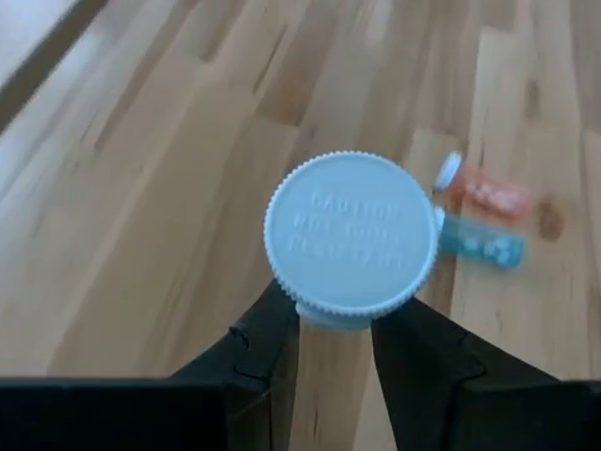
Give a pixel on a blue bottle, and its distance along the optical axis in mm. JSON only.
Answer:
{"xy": [348, 242], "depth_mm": 71}

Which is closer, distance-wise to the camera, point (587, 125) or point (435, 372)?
point (435, 372)

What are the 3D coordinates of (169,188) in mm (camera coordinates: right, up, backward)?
(-92, 26, -286)

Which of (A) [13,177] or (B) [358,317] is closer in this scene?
(B) [358,317]

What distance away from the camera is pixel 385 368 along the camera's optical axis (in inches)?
3.59

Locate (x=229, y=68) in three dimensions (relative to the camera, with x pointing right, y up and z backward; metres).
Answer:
(-0.059, 0.132, -0.342)

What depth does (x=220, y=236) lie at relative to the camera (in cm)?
27.2

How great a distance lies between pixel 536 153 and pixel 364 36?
7.06 inches

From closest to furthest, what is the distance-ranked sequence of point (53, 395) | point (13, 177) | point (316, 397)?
point (53, 395) → point (316, 397) → point (13, 177)

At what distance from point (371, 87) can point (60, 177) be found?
0.816ft

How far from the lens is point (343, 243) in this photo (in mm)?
71

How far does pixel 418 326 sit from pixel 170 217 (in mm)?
230

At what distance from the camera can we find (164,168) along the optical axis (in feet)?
0.96

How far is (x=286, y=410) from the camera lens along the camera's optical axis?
76mm

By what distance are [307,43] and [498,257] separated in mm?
242

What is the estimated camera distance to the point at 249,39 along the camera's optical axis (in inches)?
14.16

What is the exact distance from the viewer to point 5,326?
9.39 inches

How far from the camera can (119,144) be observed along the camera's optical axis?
0.30 m
